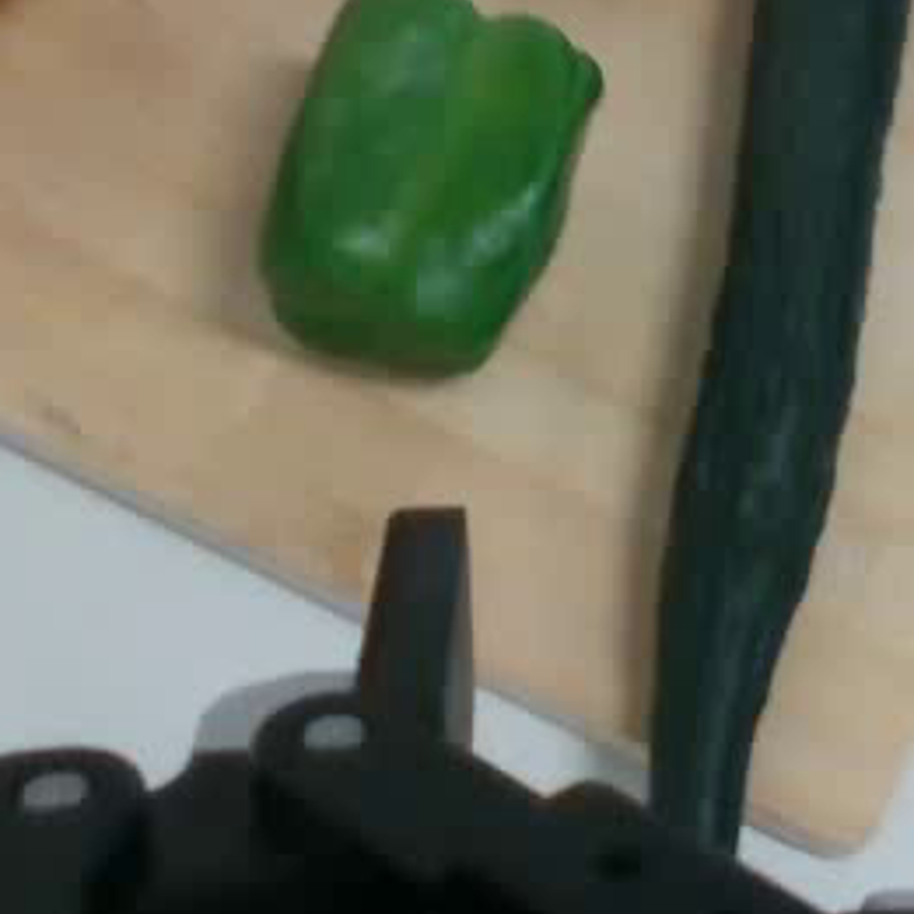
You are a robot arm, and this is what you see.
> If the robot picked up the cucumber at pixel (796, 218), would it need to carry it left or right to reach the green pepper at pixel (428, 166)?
left
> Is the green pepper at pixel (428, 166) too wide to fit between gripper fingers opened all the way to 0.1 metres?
no
